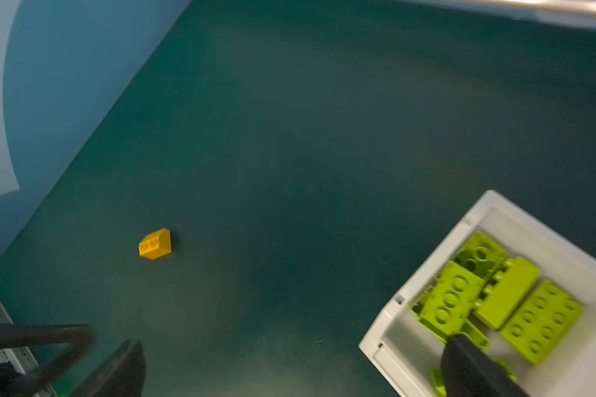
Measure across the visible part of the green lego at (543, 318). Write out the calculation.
Actual span ≈ 6.6 cm
Opposite edges: (516, 350), (566, 292)
Span in the image = sqrt((566 - 516)^2 + (350 - 292)^2) = 77 px
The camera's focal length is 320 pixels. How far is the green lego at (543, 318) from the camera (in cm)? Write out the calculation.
Distance = focal length * actual span / span in the image = 320 * 6.6 / 77 = 27.4 cm
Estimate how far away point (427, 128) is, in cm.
41.3
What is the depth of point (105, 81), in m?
0.648
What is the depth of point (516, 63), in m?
0.408
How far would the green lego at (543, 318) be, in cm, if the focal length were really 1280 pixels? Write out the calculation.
Distance = focal length * actual span / span in the image = 1280 * 6.6 / 77 = 109.7 cm
